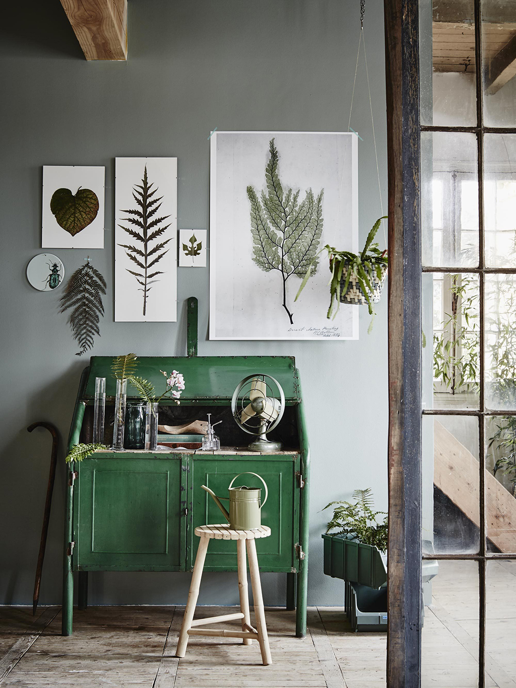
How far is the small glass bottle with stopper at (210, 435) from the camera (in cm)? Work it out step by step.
Edges: (210, 413), (208, 450)
Physical size ≈ 19.3 cm
Size in the image = √((210 − 208)² + (450 − 413)²) = 37 px
Focal length ≈ 590 px
Depth = focal length × physical size / size in the image = 590 × 19.3 / 37 = 307.8 cm
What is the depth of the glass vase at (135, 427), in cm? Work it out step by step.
Edges: (136, 401), (133, 449)
Physical size ≈ 24.9 cm
Size in the image = √((136 − 133)² + (449 − 401)²) = 48 px
Depth = focal length × physical size / size in the image = 590 × 24.9 / 48 = 306.1 cm
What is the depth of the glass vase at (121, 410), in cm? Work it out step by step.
Edges: (121, 379), (117, 450)
Physical size ≈ 37.3 cm
Size in the image = √((121 − 117)² + (450 − 379)²) = 71 px
Depth = focal length × physical size / size in the image = 590 × 37.3 / 71 = 310.0 cm
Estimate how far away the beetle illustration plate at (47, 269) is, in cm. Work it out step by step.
Edges: (26, 272), (64, 272)
Physical size ≈ 22.3 cm
Size in the image = 64 − 26 = 38 px
Depth = focal length × physical size / size in the image = 590 × 22.3 / 38 = 346.2 cm
